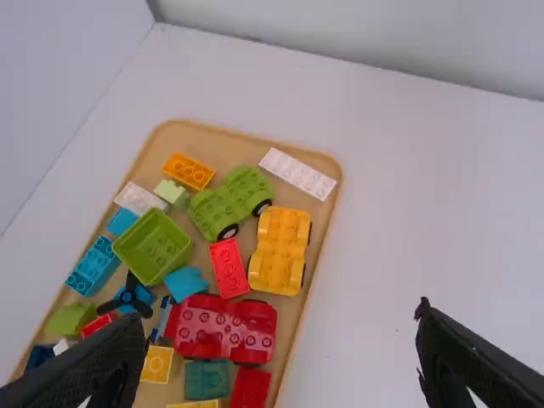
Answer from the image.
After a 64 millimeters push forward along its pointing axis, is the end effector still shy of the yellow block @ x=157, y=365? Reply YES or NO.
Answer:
YES
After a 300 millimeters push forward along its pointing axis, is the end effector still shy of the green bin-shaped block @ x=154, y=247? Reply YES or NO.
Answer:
NO
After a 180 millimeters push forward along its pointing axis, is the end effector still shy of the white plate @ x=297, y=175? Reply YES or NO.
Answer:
YES
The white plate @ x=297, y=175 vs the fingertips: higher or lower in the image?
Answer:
Higher
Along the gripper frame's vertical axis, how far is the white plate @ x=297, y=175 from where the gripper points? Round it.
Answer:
Down by 7 centimeters
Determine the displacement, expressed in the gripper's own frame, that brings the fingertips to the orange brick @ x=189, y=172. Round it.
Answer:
Left by 11 centimeters, down by 7 centimeters, forward by 32 centimeters
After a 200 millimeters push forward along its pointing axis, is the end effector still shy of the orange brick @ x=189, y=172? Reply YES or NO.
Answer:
YES
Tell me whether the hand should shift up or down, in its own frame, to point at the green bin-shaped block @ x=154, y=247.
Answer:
Down
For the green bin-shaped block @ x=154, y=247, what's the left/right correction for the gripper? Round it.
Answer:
Left by 14 centimeters
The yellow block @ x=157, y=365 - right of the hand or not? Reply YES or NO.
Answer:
NO
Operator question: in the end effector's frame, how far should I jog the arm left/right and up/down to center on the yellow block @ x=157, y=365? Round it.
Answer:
Left by 12 centimeters, down by 20 centimeters
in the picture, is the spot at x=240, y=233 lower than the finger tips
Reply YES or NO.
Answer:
NO
